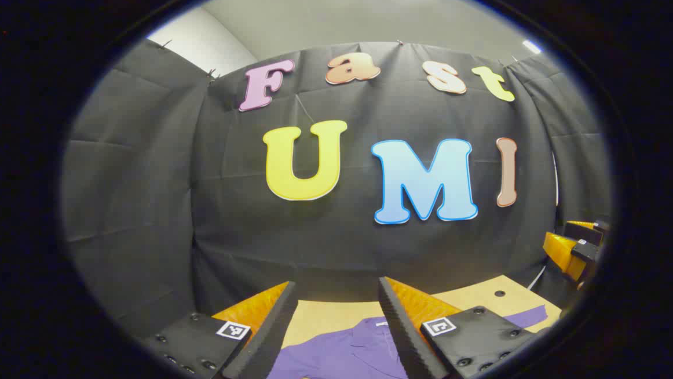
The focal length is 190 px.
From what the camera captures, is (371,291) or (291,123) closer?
(371,291)

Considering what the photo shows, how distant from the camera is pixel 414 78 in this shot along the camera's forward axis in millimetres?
676

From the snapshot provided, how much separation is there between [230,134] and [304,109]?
40.2cm

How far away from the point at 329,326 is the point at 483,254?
69.6 cm

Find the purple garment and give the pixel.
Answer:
(347,356)

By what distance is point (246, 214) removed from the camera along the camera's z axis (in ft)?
2.39

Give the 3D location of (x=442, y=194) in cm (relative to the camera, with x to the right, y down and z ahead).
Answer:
(39.5, 1.6, 61.0)

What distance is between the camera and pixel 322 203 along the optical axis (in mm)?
686

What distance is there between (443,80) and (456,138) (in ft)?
1.22

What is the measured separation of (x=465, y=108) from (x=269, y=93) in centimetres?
96.4

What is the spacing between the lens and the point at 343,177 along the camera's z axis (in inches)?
27.04

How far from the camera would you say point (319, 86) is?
2.499 ft

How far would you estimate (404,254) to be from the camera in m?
0.62

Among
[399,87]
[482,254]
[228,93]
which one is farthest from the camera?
[228,93]

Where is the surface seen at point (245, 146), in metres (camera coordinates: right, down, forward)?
(-0.431, -0.237, 0.784)

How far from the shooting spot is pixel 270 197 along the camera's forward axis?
2.373ft

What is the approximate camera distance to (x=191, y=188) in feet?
2.56

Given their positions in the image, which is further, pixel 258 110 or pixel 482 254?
pixel 258 110

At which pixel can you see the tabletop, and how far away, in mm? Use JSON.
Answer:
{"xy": [324, 315], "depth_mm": 526}
